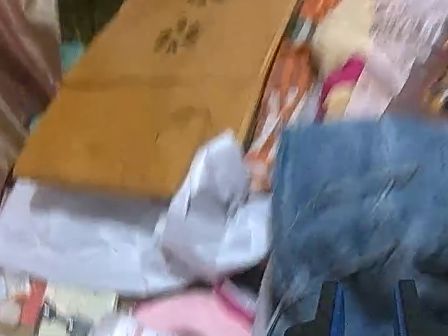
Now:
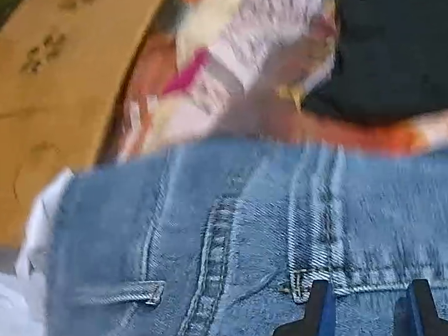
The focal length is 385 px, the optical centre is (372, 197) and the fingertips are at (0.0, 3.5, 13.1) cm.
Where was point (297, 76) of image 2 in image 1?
[434, 87]
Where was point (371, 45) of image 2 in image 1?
out of view
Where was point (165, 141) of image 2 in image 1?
[354, 115]
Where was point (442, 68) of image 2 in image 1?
out of view
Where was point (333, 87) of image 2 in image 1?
out of view
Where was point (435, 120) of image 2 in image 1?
out of view
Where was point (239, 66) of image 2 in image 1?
[396, 72]
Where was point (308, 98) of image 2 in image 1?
[446, 107]
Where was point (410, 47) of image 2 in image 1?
out of view
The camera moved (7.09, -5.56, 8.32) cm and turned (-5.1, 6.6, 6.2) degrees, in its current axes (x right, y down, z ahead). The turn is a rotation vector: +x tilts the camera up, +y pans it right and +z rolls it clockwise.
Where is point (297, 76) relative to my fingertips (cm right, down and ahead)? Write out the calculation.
Same point in image 1: (434, 87)
Lens distortion: too large to triangulate
Depth by eye ≈ 31.6 cm
Right of the camera ≈ -6.5 cm
Down from the camera ≈ -10.4 cm
From the fingertips = (right, down, depth) - fingertips = (-6.5, -10.4, 31.6) - (0.0, 3.5, 13.1) = (-6.5, -13.9, 18.5) cm
If I closed now, would that point be between the fingertips? no
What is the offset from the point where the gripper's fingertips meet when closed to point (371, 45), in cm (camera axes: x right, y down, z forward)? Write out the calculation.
Same point in image 1: out of view, so can't triangulate
Depth by eye ≈ 31.5 cm
Right of the camera ≈ -0.1 cm
Down from the camera ≈ -13.1 cm
From the fingertips = (right, down, depth) - fingertips = (-0.1, -13.1, 31.5) - (0.0, 3.5, 13.1) = (-0.1, -16.6, 18.4) cm
If I closed now, would that point be between the fingertips? no
